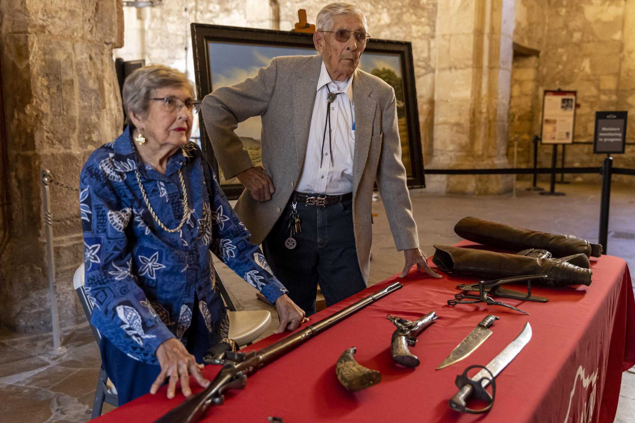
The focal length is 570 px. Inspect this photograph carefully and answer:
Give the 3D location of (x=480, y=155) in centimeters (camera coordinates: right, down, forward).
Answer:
(275, -95, 971)

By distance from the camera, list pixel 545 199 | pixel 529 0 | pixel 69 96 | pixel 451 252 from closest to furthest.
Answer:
1. pixel 451 252
2. pixel 69 96
3. pixel 545 199
4. pixel 529 0

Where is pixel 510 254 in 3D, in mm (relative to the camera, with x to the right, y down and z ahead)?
(737, 164, 2191)

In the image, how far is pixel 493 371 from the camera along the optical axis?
4.41 feet

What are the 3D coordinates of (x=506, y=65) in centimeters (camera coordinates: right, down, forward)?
(326, -252, 992)

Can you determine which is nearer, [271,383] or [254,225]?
[271,383]

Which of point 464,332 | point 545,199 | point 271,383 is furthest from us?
point 545,199

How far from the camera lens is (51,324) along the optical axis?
3645mm

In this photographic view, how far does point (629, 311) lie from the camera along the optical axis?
244 cm

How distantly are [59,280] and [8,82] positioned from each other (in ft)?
4.20

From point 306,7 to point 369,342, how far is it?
1019 cm

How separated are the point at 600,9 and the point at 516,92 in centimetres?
213

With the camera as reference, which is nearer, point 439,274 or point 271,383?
point 271,383

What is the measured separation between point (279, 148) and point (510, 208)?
6.63 m

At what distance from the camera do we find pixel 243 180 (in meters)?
2.40

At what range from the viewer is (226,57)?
406 cm

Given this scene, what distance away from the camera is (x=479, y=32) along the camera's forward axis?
9.45m

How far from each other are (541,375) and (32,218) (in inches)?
132

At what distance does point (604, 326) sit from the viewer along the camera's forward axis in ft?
6.53

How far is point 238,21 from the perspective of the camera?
11305mm

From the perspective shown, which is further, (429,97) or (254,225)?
(429,97)

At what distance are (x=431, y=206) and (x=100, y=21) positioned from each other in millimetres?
5869

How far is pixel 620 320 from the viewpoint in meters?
2.36
